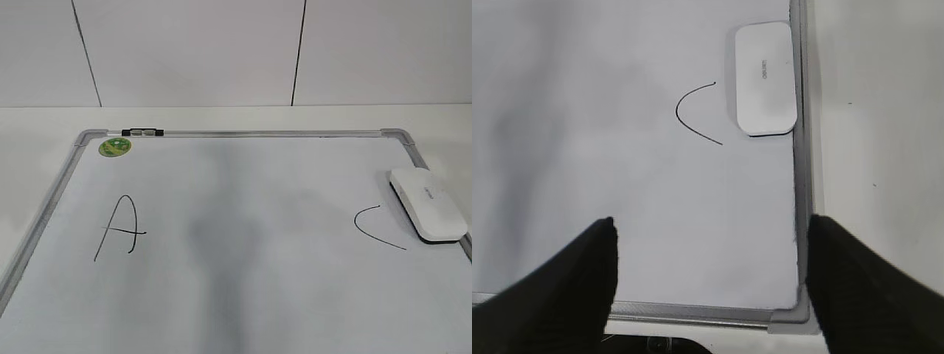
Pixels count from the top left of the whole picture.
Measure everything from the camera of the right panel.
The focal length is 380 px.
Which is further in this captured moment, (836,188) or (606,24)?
(606,24)

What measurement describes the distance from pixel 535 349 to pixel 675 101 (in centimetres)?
39.0

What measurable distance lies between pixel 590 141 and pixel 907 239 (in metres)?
0.355

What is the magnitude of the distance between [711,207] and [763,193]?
56mm

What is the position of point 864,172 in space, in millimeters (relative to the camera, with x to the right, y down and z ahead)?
(161, -5, 387)

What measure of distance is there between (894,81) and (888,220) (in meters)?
0.151

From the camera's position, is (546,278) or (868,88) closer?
(546,278)

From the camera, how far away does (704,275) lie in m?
0.382

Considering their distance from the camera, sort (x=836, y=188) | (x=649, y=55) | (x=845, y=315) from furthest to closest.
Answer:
1. (x=649, y=55)
2. (x=836, y=188)
3. (x=845, y=315)

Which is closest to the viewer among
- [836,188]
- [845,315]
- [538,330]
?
[538,330]

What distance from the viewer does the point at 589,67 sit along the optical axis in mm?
477

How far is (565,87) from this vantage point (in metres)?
0.476

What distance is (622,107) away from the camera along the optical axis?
45.3 centimetres

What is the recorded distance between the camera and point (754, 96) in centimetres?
40.0

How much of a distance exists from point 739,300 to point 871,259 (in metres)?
0.298

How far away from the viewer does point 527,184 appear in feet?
1.478

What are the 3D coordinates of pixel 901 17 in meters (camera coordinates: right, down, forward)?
(0.218, -0.179, 0.421)

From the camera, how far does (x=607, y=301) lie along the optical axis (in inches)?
4.30

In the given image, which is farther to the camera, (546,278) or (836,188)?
(836,188)

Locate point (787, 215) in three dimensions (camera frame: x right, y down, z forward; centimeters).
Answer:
(7.9, 3.9, 38.0)

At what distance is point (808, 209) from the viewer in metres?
0.381

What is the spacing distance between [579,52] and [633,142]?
0.498 feet

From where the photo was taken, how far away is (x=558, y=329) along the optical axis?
0.079 m
